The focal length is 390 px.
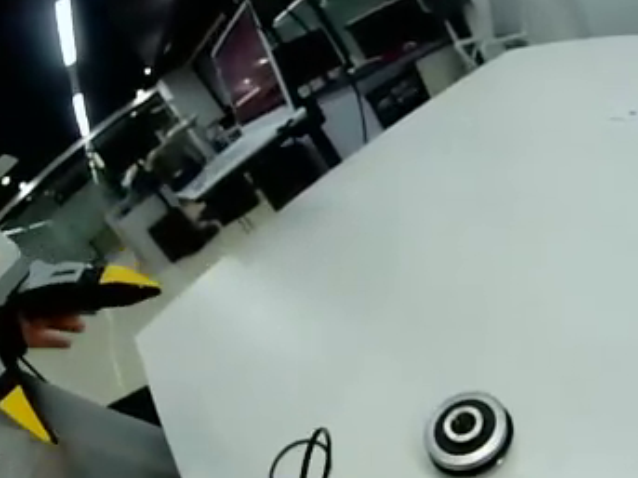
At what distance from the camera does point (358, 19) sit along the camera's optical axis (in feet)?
10.544

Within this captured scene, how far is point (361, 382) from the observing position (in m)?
0.245

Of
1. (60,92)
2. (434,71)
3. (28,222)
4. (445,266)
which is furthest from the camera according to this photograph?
(28,222)

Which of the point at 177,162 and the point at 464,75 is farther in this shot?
the point at 177,162

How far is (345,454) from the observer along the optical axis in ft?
0.660

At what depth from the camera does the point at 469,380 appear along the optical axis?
20.2 cm

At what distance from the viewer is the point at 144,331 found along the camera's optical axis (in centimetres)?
53.4

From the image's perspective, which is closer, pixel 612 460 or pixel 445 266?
pixel 612 460

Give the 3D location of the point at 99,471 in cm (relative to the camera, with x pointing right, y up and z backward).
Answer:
(-16.8, -17.2, -22.6)

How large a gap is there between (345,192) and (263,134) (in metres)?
0.275

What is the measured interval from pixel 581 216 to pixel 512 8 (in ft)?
6.961

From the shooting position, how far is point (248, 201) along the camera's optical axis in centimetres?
389.8

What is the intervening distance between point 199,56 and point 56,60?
2.094m

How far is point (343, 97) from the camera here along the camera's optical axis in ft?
6.893

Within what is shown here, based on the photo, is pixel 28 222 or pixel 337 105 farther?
pixel 28 222

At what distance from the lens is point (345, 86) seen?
83.02 inches

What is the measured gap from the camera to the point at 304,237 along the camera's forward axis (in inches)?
19.87

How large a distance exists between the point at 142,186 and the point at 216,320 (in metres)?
3.784

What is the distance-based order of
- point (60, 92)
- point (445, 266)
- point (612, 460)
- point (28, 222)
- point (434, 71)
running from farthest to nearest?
point (28, 222) → point (60, 92) → point (434, 71) → point (445, 266) → point (612, 460)

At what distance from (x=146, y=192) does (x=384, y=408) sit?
4045 mm

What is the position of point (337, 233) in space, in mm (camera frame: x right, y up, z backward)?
(22, 7, -462)

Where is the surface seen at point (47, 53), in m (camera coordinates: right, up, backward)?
(-2.487, 1.872, -2.755)

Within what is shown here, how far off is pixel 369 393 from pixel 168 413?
208mm
